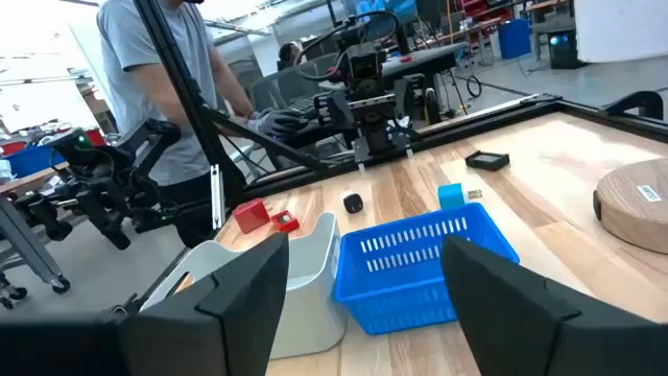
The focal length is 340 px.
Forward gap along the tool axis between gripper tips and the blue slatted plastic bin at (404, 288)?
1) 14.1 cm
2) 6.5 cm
1)
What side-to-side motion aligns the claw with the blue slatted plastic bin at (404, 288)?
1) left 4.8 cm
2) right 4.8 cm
2)
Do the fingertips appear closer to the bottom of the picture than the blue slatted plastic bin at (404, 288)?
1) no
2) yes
1)
